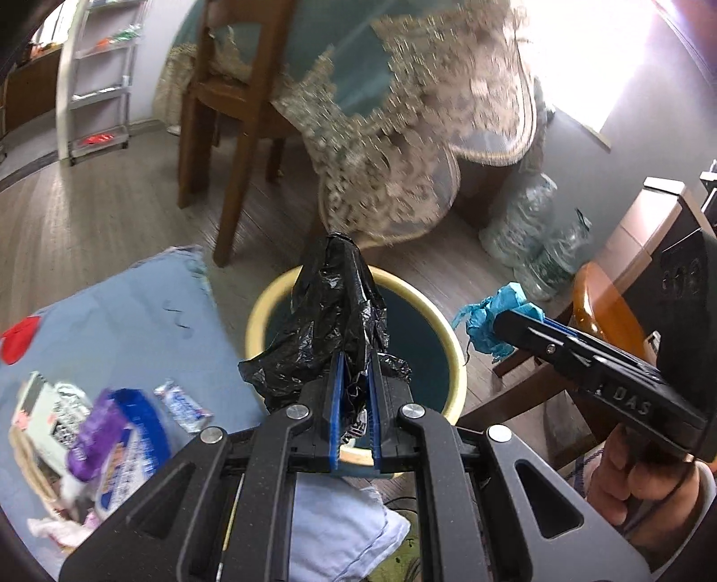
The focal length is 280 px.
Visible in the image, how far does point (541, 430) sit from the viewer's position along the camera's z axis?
2.065 feet

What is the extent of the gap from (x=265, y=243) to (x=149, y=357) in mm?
569

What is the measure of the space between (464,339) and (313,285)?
0.727m

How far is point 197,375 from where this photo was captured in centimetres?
23.4

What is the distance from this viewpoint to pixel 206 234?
0.689 m

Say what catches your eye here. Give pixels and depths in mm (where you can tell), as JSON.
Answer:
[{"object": "round bin", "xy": [448, 345], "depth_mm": 349}, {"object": "wooden chair", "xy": [244, 160], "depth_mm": 457}, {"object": "small white sachet", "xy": [184, 405], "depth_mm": 206}, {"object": "pale blue cloth", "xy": [126, 323], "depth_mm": 229}, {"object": "lace-edged cloth", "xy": [403, 148]}, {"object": "crumpled black plastic bag", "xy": [332, 327]}]

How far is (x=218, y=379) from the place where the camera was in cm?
24.1

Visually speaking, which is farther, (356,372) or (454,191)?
(454,191)

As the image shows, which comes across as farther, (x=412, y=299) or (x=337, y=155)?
(x=412, y=299)

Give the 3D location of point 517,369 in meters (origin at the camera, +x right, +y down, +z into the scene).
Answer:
(0.528, 0.248, 0.763)

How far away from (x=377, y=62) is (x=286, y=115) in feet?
0.621

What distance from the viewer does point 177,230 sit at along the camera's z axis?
25.98 inches

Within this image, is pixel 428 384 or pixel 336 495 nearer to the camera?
pixel 336 495

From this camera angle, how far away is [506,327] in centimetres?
14.3

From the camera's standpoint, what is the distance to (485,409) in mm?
369

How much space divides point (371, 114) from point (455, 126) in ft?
0.311

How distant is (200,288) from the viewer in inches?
12.12

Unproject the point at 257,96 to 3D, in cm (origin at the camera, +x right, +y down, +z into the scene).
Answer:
(-16.9, -34.1, 36.5)
